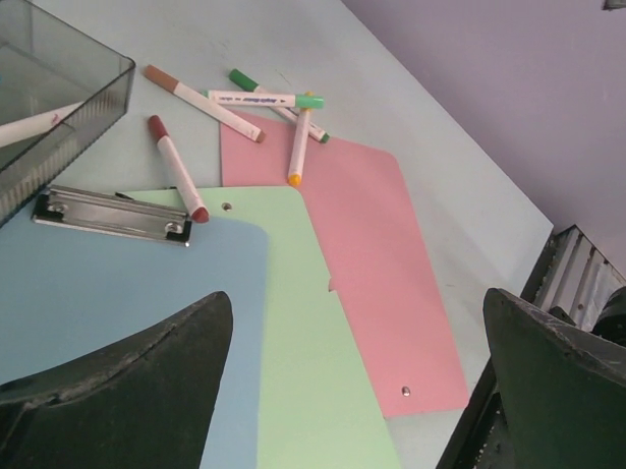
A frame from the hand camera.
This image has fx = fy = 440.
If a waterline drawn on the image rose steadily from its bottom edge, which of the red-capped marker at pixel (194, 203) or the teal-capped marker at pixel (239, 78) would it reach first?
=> the red-capped marker
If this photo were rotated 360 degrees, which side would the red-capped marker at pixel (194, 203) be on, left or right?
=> left
